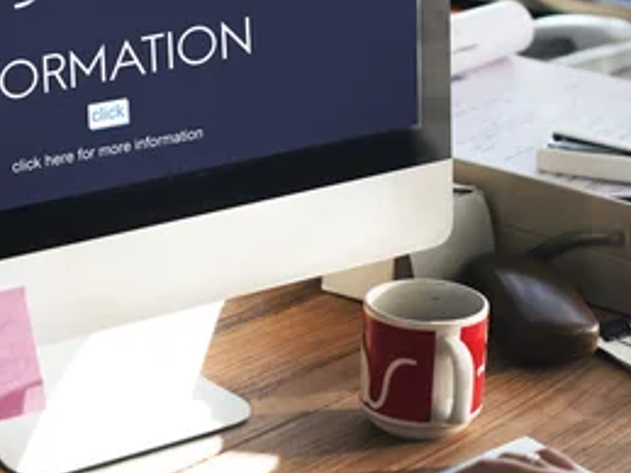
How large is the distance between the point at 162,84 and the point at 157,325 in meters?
0.24

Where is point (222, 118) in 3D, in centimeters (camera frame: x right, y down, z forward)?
(-7, -8, 137)

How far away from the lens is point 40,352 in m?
1.44

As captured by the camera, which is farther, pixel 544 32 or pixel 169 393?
pixel 544 32

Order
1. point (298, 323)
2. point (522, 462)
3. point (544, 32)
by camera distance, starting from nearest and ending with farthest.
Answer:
point (522, 462), point (298, 323), point (544, 32)

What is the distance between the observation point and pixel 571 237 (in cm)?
161

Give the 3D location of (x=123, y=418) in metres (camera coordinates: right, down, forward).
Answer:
(-0.14, 0.13, 1.39)

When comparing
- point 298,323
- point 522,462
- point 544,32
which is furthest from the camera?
point 544,32

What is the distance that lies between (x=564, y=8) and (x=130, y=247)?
1.02m

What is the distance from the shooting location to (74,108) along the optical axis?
1302 millimetres

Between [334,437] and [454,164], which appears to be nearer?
[334,437]

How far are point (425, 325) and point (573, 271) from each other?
0.97 feet

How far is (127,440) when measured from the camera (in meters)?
1.36

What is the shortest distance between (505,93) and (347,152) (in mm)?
437

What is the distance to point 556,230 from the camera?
1.62 meters

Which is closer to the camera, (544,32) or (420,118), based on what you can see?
(420,118)

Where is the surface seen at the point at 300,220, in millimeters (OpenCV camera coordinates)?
(-11, -12, 1423)

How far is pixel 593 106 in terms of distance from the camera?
5.92 ft

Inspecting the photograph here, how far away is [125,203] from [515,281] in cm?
36

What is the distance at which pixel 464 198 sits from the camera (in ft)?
5.25

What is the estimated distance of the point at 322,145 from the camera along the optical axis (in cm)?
142

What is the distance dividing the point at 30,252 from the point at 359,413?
11.4 inches

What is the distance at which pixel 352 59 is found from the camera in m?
1.42
